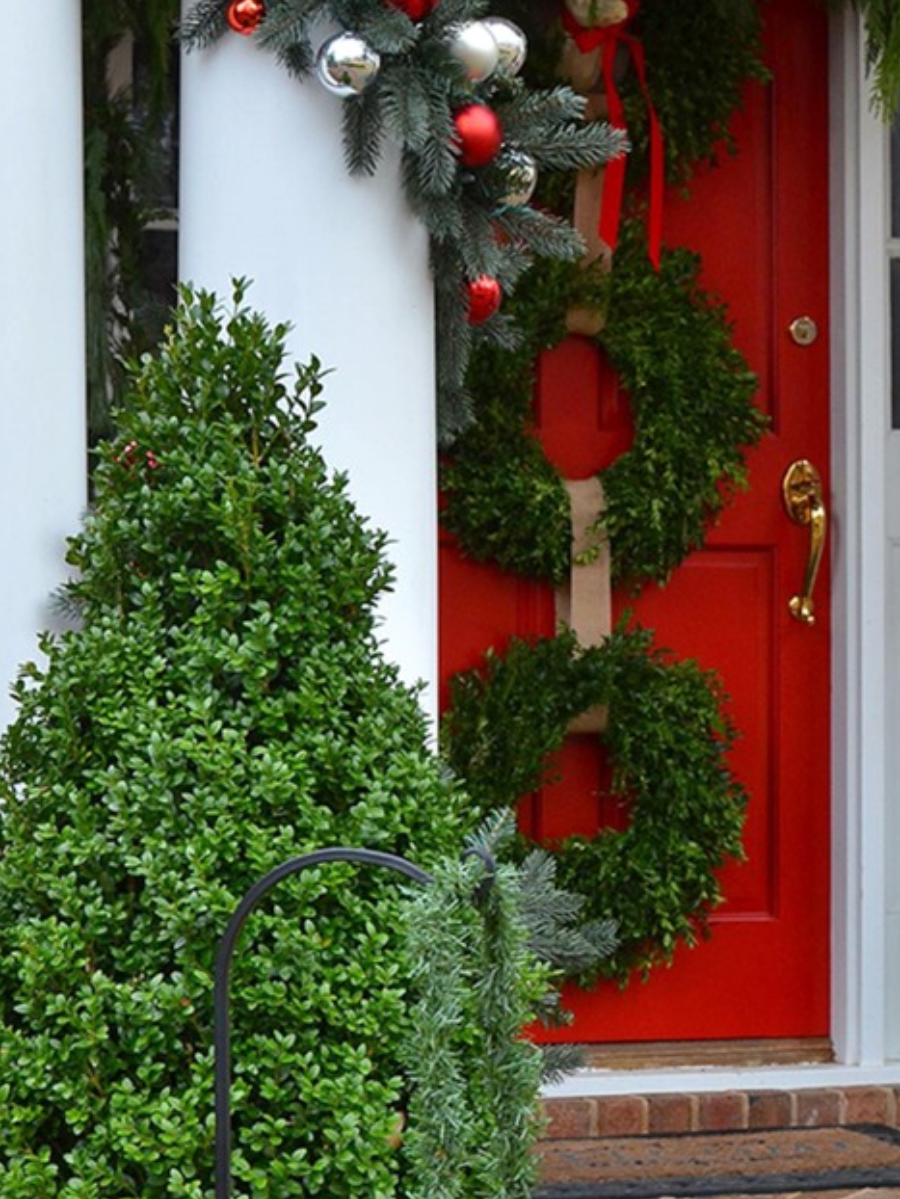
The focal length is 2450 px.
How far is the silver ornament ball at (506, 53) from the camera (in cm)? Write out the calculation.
Endpoints: (494, 16), (506, 82)
Real size: about 6.9 cm
Size in the image = sqrt((506 - 494)^2 + (82 - 16)^2) = 67 px
Depth = focal length * real size / size in the image = 2450 * 6.9 / 67 = 252.3 cm
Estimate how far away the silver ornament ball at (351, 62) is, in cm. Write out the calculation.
Endpoints: (346, 32), (346, 99)
Real size: about 6.7 cm
Size in the image = 99 - 32 = 67 px
Depth = focal length * real size / size in the image = 2450 * 6.7 / 67 = 245.0 cm
